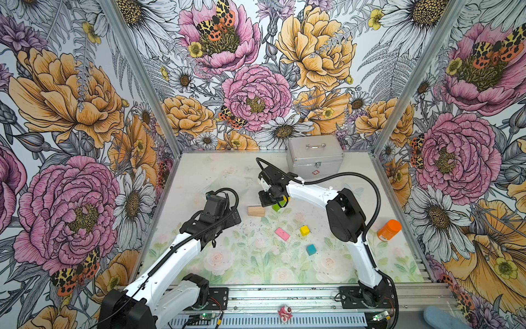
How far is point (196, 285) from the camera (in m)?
0.646
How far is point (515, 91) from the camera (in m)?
0.570
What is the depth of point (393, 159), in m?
1.120
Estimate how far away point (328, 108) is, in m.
1.057
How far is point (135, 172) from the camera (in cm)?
89.0
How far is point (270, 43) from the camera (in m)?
0.837
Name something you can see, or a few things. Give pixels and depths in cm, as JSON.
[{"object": "natural wood block", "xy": [251, 210], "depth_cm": 94.9}, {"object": "pink rectangular block", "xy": [285, 236], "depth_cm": 90.6}, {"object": "orange cup", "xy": [389, 230], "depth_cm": 83.1}, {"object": "teal cube", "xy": [311, 249], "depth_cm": 86.8}, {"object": "aluminium base rail", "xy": [446, 294], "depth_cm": 77.9}]
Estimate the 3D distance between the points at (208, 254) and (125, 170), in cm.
47.2
